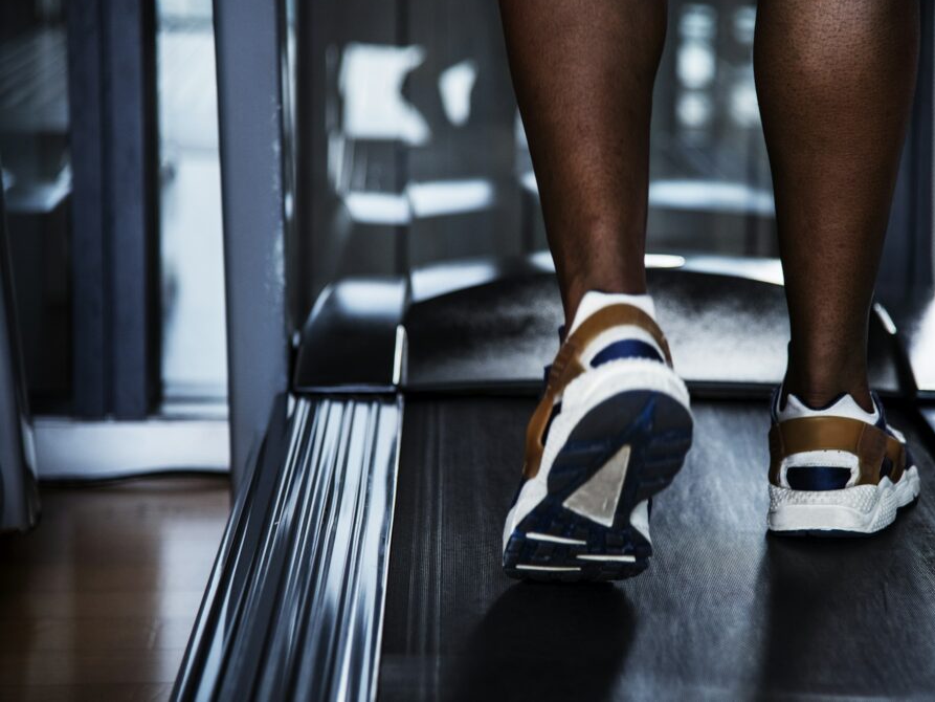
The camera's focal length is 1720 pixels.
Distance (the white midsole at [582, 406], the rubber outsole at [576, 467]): 0.04 meters
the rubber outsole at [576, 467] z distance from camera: 1.14 meters
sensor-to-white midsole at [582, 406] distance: 1.13 meters
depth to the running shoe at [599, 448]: 1.13 meters
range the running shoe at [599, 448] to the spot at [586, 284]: 0.12 meters
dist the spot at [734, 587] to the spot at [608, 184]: 0.32 meters
